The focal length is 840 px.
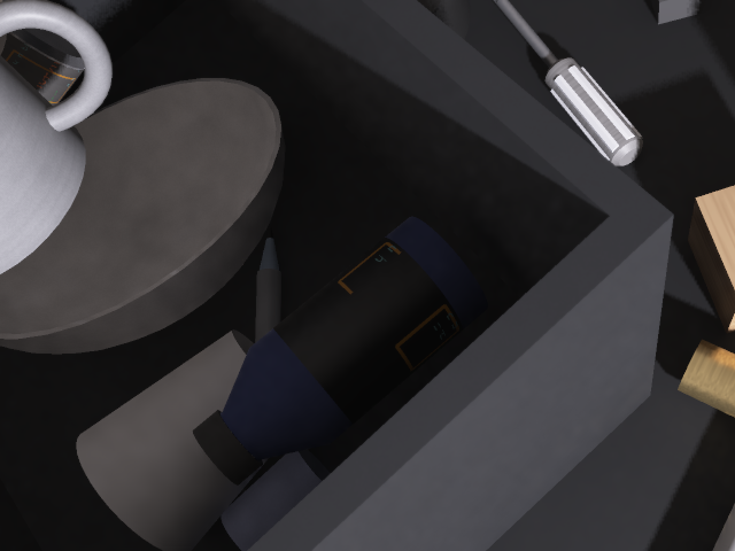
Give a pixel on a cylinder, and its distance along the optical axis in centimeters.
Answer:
[272,497], 40.1 centimeters

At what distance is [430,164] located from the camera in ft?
1.188

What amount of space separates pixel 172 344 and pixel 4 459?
0.379ft

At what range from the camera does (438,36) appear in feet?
0.789

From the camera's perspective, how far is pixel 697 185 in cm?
43.0

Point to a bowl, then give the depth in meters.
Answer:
[141, 222], 0.511 meters

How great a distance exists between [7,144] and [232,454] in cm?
14.5

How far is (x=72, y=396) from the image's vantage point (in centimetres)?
48.9

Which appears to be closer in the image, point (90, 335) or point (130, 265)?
point (90, 335)

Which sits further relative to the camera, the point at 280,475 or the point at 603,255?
the point at 280,475

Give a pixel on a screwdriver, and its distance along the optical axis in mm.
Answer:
[582,99], 443 mm

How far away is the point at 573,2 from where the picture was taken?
1.599ft

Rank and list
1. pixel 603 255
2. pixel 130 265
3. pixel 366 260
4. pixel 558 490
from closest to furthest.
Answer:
pixel 603 255, pixel 366 260, pixel 558 490, pixel 130 265

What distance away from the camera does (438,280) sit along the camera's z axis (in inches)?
13.62

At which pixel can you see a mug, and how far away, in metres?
[0,139], 0.305 metres

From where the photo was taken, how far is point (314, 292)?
18.43 inches

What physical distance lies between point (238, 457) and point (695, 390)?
8.10 inches

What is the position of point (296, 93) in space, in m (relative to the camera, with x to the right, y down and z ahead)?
(-0.043, -0.111, 0.517)

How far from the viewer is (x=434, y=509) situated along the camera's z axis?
0.259 m

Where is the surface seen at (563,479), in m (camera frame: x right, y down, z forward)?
(0.094, 0.098, 0.400)

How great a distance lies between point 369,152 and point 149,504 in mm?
227
